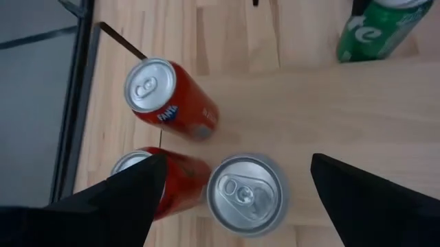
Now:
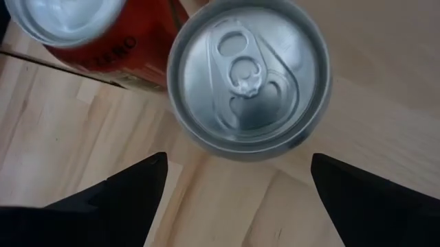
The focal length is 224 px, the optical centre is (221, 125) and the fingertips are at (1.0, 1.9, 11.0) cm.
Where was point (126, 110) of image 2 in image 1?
[168, 227]
